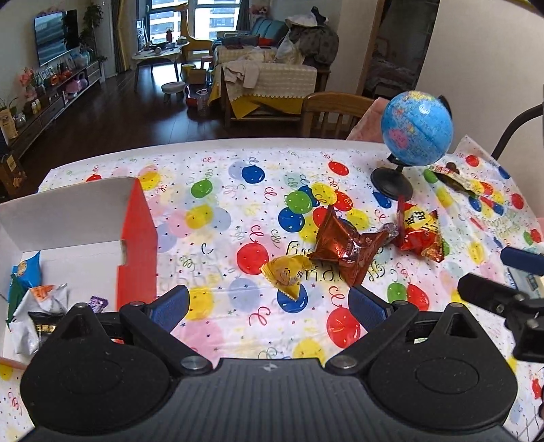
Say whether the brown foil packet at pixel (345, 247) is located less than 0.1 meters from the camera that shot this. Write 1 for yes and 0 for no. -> 0
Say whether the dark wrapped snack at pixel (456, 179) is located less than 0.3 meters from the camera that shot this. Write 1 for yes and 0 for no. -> 0
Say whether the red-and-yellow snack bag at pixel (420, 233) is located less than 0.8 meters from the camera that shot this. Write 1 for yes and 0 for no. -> 1
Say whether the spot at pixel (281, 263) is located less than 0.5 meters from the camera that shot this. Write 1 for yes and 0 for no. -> 1
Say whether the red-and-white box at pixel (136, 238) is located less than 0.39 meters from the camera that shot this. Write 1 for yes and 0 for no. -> 1
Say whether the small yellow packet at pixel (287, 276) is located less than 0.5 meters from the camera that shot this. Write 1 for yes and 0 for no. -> 1
